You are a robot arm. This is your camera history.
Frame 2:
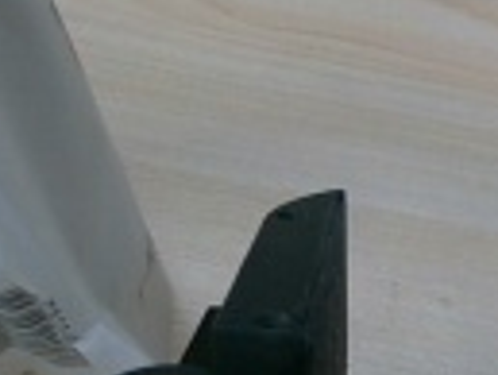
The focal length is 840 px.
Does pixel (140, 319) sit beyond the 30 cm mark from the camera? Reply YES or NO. NO
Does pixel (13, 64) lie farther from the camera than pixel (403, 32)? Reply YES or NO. NO
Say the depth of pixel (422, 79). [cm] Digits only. 19.3
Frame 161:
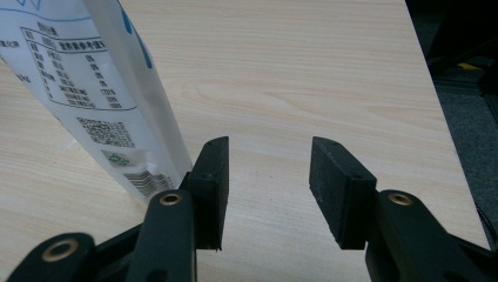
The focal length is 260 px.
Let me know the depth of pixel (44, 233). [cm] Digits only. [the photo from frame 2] 10.6
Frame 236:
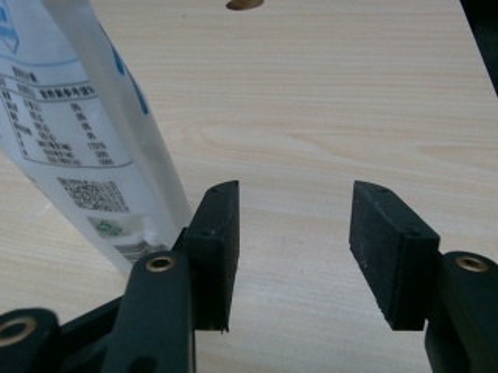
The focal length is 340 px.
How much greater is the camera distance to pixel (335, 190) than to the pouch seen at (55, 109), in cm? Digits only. 11.2
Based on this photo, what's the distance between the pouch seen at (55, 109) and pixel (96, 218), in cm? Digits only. 4.8
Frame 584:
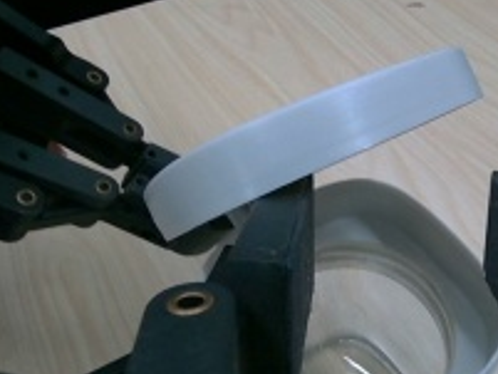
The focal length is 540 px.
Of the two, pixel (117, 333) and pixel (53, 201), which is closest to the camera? pixel (53, 201)
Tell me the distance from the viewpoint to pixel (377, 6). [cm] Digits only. 42.4
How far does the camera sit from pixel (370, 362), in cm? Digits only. 23.3
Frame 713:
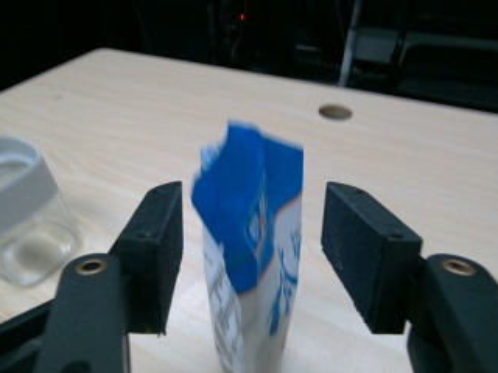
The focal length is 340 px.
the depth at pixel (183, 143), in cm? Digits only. 44.6
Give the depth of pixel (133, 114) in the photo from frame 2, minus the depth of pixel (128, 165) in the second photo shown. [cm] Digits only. 7.8
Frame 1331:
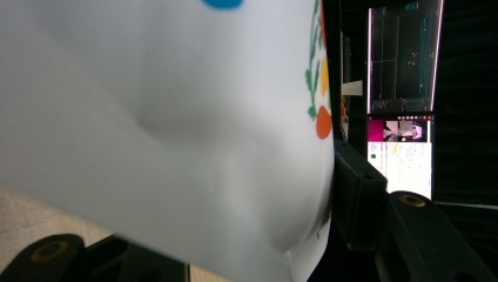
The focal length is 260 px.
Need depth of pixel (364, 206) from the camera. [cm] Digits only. 7.4
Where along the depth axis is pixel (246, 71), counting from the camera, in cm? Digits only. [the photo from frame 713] 206.6
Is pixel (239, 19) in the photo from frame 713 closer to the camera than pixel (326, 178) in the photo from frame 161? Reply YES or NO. NO
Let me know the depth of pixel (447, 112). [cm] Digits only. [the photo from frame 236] 23.4
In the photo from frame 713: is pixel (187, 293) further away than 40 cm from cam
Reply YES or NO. NO
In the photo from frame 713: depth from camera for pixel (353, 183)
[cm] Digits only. 38.8
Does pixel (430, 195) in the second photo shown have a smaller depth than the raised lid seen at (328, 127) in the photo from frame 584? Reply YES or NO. NO
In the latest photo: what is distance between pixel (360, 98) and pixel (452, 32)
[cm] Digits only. 81.2
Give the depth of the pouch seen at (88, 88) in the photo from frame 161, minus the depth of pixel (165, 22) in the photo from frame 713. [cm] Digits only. -144.1
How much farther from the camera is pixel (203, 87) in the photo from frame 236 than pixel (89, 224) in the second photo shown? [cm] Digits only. 14.0
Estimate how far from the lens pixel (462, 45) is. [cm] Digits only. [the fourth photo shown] 38.3
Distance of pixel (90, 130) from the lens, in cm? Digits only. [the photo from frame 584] 19.6
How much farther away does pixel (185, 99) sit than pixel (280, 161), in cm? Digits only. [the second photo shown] 5.3
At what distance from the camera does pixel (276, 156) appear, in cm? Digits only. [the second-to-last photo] 14.1
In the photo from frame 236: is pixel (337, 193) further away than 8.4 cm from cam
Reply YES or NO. YES
